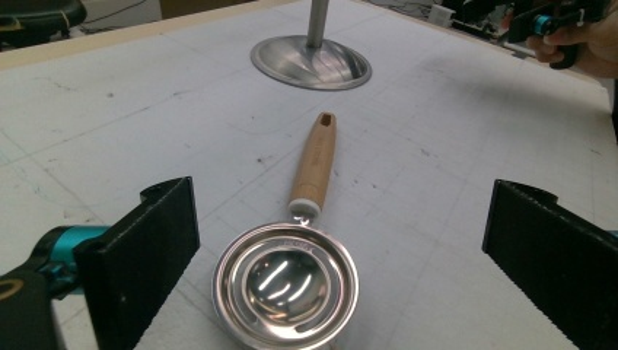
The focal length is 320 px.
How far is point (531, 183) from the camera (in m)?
0.271
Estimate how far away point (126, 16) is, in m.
1.924
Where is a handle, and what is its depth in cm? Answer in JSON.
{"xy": [309, 187], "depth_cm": 20.0}
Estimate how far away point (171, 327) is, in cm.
14.6
